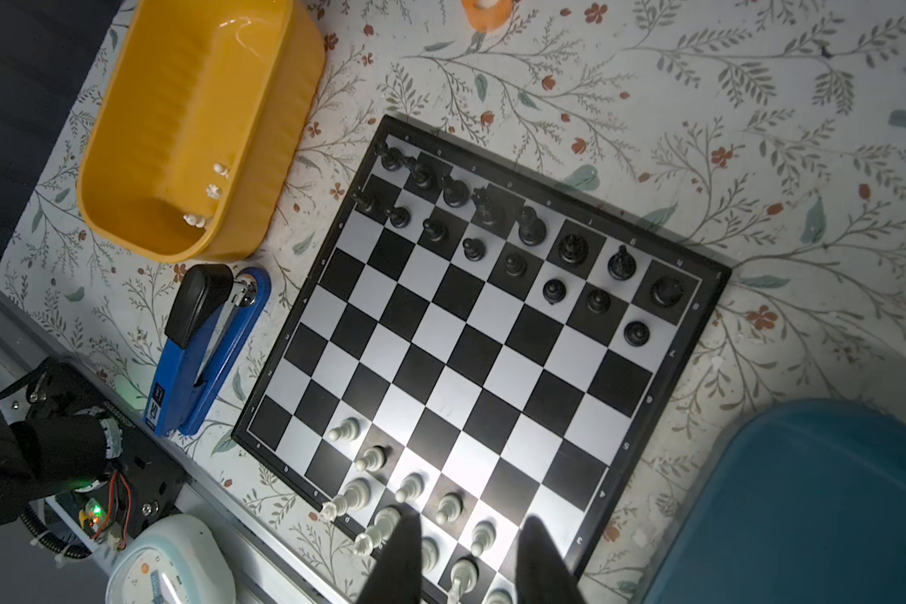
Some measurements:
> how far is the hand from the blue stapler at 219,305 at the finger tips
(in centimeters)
Around 32.0 centimeters.
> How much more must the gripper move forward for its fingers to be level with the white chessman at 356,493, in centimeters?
Around 15.3 centimeters.
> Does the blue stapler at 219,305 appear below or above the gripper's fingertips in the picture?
Above.
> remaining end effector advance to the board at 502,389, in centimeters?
Around 17.6 centimeters.
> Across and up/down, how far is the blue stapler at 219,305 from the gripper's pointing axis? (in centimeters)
Left: 19.8 centimeters and down: 6.8 centimeters.
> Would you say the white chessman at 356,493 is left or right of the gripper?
Left.
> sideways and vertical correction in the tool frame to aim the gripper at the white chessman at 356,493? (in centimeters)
Left: 8.0 centimeters and down: 16.6 centimeters.
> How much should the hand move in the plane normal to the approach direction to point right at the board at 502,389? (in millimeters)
Right: 25 millimeters and down: 98 millimeters.
